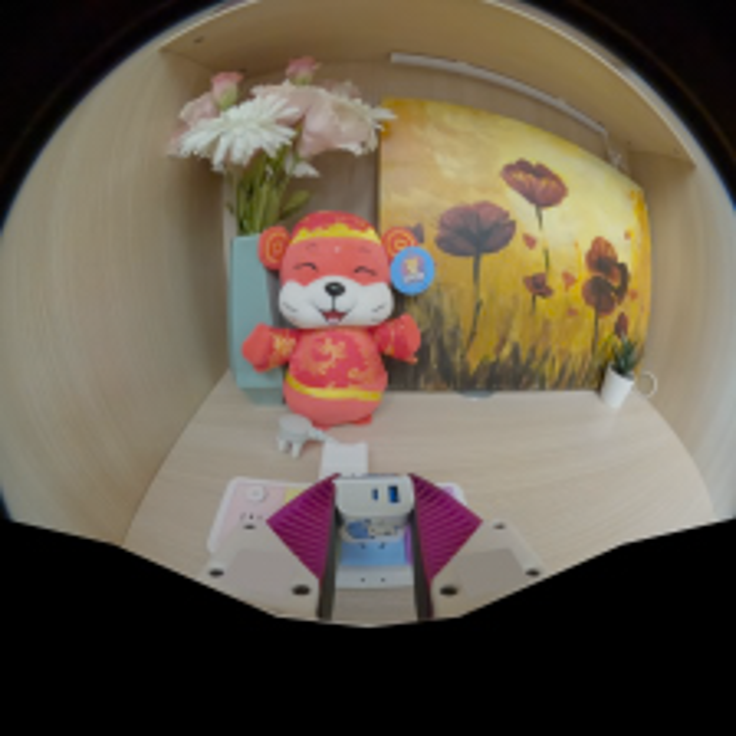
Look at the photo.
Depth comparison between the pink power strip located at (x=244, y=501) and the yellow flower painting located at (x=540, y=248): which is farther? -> yellow flower painting
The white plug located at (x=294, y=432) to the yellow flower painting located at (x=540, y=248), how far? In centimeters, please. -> 36.4
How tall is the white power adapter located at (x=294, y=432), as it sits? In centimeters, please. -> 3.8
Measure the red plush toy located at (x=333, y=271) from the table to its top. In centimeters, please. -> 21.1
